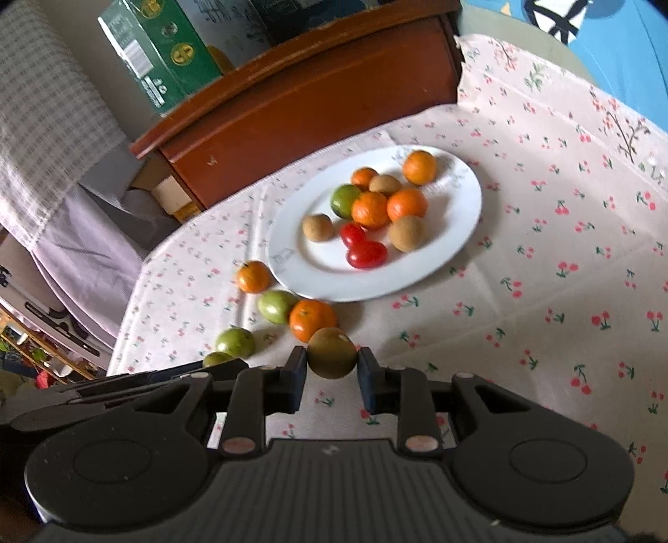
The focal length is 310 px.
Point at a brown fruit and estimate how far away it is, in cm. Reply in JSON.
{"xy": [407, 230], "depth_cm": 21.8}
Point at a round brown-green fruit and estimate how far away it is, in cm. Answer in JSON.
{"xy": [330, 351], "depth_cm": 13.6}
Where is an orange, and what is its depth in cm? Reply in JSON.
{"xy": [370, 208], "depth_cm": 25.1}
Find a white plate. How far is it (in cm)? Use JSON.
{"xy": [314, 270], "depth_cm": 25.8}
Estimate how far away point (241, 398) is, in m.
0.076
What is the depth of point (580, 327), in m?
0.137
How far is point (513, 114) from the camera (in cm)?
26.2
